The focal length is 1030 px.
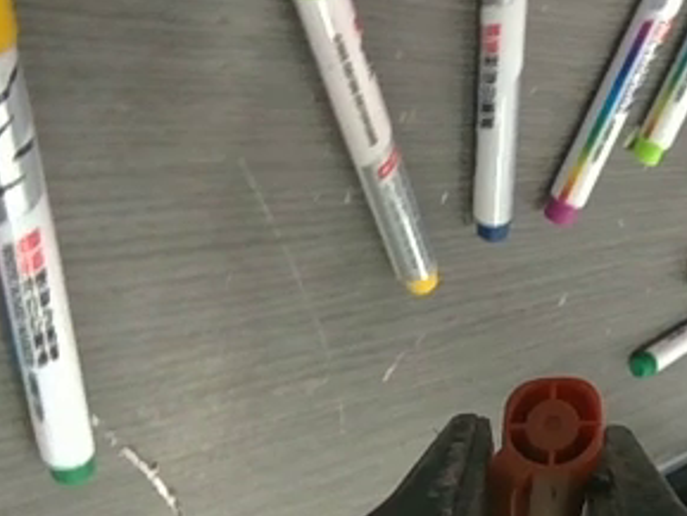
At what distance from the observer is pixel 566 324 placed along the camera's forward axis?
358 millimetres

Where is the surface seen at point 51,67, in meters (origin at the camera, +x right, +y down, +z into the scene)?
(-0.046, -0.030, 0.179)

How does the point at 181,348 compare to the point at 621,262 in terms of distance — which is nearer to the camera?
the point at 181,348

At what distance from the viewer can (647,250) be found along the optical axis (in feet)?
1.209

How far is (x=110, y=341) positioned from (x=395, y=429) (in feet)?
0.397

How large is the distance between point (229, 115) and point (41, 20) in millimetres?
44

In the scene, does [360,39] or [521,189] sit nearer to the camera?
[360,39]

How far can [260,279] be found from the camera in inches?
9.45

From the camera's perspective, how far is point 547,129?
28.1 centimetres

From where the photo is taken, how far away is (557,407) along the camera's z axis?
11.6 centimetres

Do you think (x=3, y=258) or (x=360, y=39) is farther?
(x=360, y=39)

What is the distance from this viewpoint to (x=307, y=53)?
0.212 m

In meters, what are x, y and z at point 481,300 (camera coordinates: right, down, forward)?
(0.042, 0.013, 0.309)

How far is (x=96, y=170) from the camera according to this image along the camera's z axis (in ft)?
0.644

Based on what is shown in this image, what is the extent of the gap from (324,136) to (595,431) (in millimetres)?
127

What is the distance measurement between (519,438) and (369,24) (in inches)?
4.80

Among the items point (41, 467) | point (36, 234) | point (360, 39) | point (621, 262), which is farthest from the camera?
point (621, 262)

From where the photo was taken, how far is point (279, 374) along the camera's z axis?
26.5 centimetres

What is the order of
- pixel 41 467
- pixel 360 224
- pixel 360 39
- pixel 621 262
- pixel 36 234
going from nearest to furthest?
pixel 36 234
pixel 360 39
pixel 41 467
pixel 360 224
pixel 621 262

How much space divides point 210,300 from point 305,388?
0.172 feet

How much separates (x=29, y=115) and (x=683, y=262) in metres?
0.291

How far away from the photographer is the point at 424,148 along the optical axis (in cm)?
25.1

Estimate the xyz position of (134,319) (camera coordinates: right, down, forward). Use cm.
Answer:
(-4.1, 1.3, 22.2)
